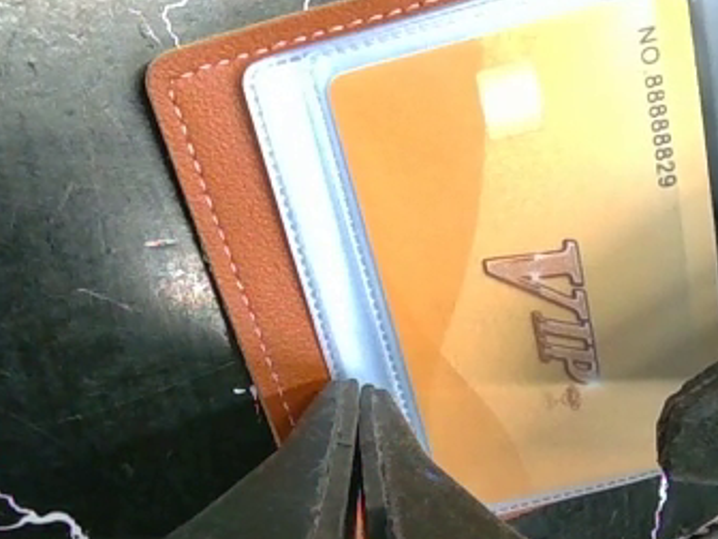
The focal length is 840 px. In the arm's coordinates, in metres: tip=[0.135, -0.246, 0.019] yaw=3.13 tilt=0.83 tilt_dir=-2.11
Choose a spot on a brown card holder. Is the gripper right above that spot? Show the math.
Brown card holder: at (195, 82)
Where the gripper would land: (340, 397)
Error right in the image: about -0.028 m
Error up in the image: about 0.055 m
Image right, in the arm's axes = (cos(yaw), sin(yaw)) = (cos(3.13), sin(3.13)) = (-1.000, 0.012)
Image up, in the arm's axes = (-sin(yaw), cos(yaw)) = (-0.012, -1.000)
Move = error right * image right + error up * image up = -0.028 * (-1.000, 0.012) + 0.055 * (-0.012, -1.000) = (0.027, -0.055) m
New position = tip + move = (0.135, -0.246) + (0.027, -0.055) = (0.162, -0.301) m
Length of the move = sqrt(0.027^2 + (-0.055)^2) = 0.061 m
Lined up (within 0.02 m)? 0.061 >= 0.02, so no
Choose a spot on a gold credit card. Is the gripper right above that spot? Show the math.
Gold credit card: at (526, 159)
Where the gripper would land: (340, 397)
Error right in the image: about 0.019 m
Error up in the image: about 0.043 m
Image right, in the arm's axes = (cos(yaw), sin(yaw)) = (cos(3.13), sin(3.13)) = (-1.000, 0.012)
Image up, in the arm's axes = (-sin(yaw), cos(yaw)) = (-0.012, -1.000)
Move = error right * image right + error up * image up = 0.019 * (-1.000, 0.012) + 0.043 * (-0.012, -1.000) = (-0.020, -0.043) m
New position = tip + move = (0.135, -0.246) + (-0.020, -0.043) = (0.115, -0.289) m
Length of the move = sqrt((-0.020)^2 + (-0.043)^2) = 0.047 m
Lined up (within 0.02 m)? 0.047 >= 0.02, so no
